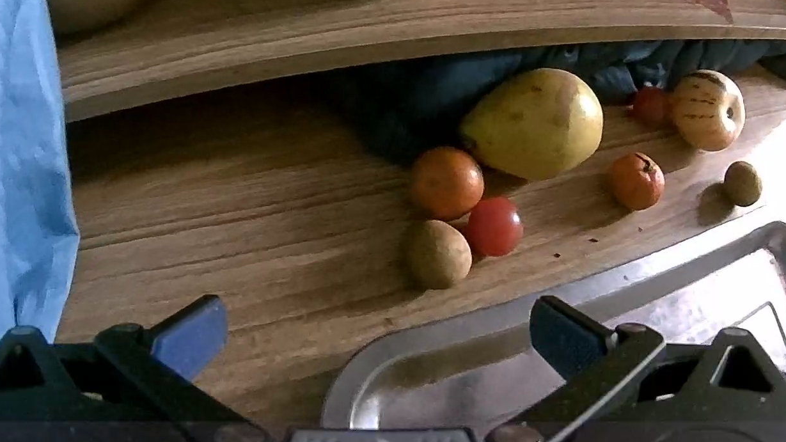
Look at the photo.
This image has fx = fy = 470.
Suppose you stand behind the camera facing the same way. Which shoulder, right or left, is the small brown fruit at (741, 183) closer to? right
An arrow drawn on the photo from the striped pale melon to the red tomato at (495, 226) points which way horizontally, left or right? left
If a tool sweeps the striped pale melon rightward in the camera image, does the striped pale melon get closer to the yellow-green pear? no
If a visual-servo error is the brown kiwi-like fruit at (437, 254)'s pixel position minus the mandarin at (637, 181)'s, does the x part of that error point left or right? left
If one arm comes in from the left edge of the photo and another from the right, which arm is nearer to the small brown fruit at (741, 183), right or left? right
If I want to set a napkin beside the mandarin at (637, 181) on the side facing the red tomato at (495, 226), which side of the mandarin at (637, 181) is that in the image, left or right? left
